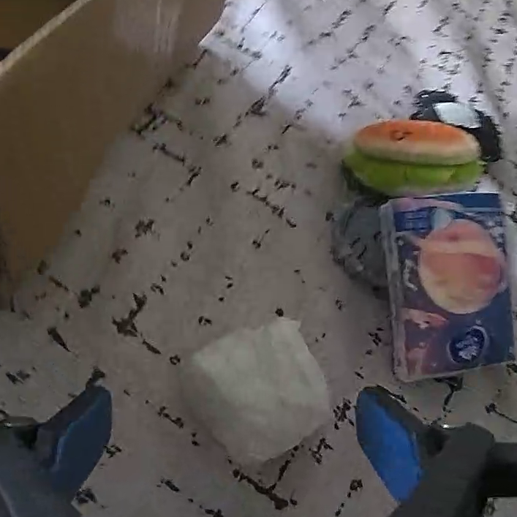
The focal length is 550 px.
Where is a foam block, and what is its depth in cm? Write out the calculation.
Position in the image: (259, 390)
Edge pixels: (196, 426), (317, 361)
Span in pixels = √((317 - 196)² + (426 - 361)²) = 137 px
Physical span ≈ 4.6 cm
Distance = focal length × physical span / span in pixels = 550 × 4.6 / 137 = 18.5 cm
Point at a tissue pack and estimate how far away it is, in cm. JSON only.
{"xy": [453, 284], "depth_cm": 19.4}
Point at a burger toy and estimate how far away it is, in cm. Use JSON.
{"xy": [416, 156], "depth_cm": 20.9}
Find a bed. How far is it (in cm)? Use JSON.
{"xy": [390, 20], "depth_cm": 34.6}
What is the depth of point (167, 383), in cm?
18.4
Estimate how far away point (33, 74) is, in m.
0.124
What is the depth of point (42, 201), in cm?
16.1
